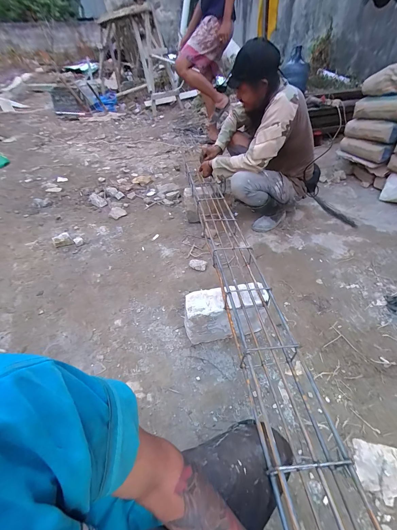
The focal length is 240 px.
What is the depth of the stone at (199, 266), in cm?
122.2
